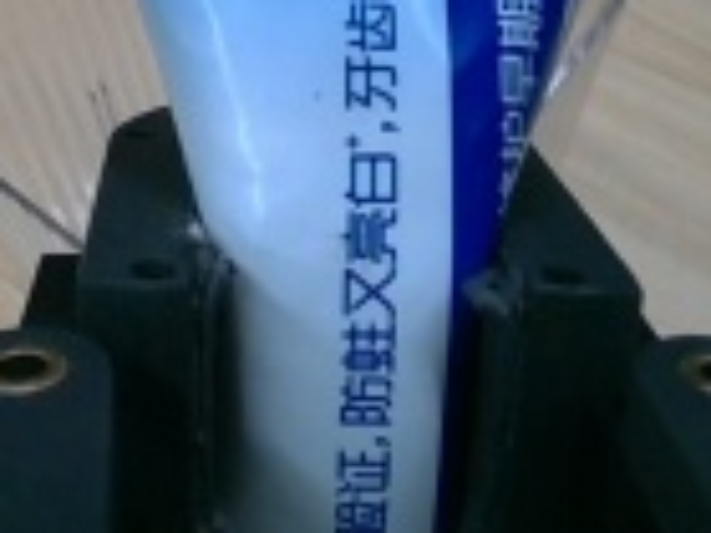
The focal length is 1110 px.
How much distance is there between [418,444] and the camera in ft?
0.276

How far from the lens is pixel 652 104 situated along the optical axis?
0.321 metres

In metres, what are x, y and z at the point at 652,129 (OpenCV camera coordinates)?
(0.082, -0.039, 0.317)

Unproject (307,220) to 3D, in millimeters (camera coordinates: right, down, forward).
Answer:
(-4, -3, 79)

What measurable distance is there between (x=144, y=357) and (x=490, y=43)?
33 mm

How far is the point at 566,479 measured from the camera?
83 mm

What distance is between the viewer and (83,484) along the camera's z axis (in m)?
0.062

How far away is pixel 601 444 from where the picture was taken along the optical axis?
3.22 inches

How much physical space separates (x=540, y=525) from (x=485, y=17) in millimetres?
37

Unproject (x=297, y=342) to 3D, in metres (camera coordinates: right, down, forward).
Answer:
(-0.004, 0.005, 0.081)

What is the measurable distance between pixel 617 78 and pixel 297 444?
0.864 feet

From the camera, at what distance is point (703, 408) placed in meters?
0.073

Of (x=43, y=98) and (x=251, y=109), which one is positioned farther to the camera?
(x=43, y=98)

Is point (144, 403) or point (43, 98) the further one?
point (43, 98)

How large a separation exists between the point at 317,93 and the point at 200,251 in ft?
0.048

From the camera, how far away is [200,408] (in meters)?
0.081

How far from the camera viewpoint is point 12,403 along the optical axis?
0.224ft

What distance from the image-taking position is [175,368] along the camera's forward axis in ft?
0.257
